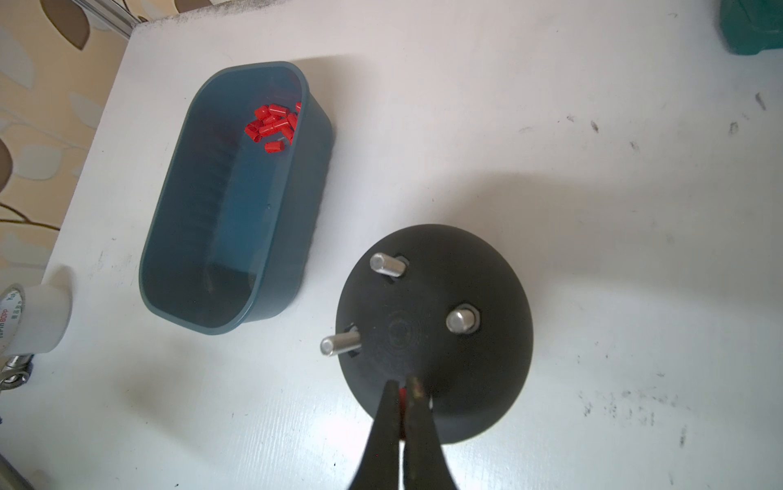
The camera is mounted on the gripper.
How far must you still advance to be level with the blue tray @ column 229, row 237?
About 23.7 centimetres.

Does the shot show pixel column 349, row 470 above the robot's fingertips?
No.

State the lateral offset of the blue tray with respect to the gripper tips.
20.9 centimetres left.

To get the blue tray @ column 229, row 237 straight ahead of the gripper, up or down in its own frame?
Down.

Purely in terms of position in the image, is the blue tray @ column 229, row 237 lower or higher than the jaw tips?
Higher.

